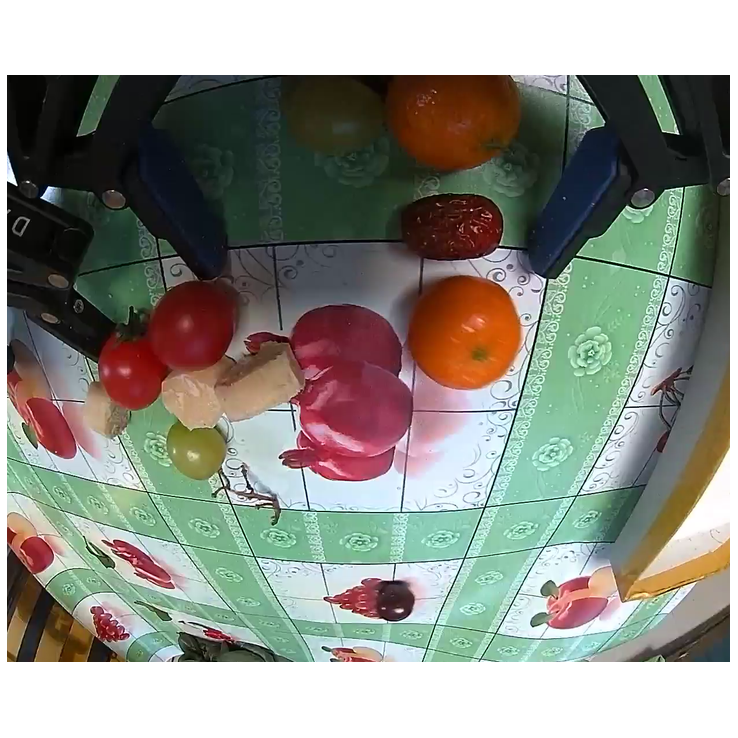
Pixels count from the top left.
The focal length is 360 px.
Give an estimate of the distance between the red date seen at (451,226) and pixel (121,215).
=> about 11.9cm
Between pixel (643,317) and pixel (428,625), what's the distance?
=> about 32.0cm
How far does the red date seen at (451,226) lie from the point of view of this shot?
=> about 9.2cm
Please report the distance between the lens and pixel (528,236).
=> about 10.7cm
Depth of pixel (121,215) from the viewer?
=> about 10.3cm
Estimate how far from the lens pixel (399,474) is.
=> about 16.5cm
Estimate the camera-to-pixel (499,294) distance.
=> about 9.8cm
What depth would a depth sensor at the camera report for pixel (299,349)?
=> about 13.1cm
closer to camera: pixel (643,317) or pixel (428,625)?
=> pixel (643,317)
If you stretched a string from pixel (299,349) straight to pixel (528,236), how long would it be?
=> about 9.2cm
